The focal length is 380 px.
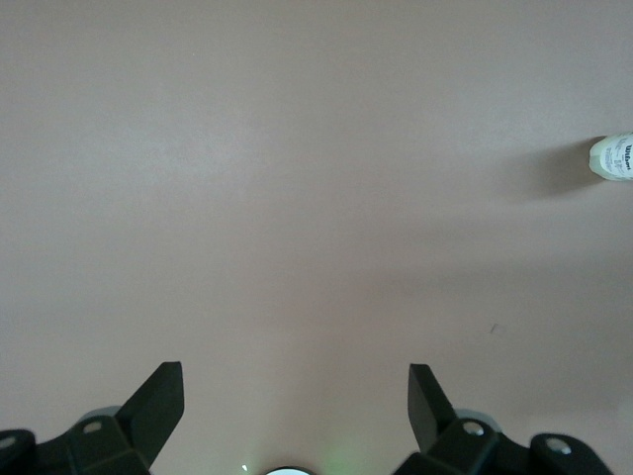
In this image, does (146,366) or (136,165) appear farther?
(146,366)

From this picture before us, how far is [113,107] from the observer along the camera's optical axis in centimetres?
60.7

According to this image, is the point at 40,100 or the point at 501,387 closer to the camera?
the point at 40,100

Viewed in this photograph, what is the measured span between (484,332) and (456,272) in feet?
0.407

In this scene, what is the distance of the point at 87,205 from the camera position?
629 millimetres

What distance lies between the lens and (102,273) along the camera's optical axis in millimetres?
647

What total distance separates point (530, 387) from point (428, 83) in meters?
0.569

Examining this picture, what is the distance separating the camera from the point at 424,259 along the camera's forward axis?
656mm

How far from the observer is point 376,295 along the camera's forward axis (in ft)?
2.178

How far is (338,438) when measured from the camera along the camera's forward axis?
704 mm

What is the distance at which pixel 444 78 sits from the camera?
611 mm

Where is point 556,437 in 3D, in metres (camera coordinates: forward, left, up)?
(0.099, -0.062, -0.051)

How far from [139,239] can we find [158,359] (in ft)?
0.704

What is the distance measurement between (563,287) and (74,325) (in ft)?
2.813

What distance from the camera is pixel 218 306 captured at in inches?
26.04

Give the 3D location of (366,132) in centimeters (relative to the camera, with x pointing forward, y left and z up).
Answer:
(62.1, -7.6, 17.8)

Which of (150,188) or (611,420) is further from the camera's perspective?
(611,420)
